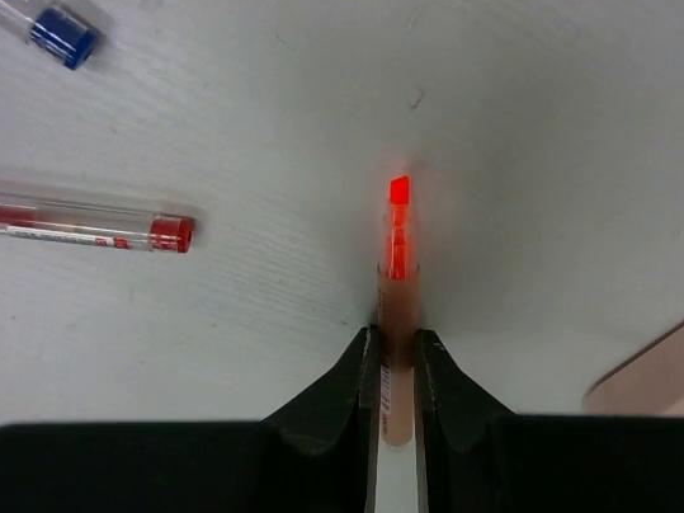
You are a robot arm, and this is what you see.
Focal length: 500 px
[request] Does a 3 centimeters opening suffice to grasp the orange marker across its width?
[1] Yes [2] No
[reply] [1]
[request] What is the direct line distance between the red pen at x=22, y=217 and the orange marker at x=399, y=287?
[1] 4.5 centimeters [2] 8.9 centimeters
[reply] [2]
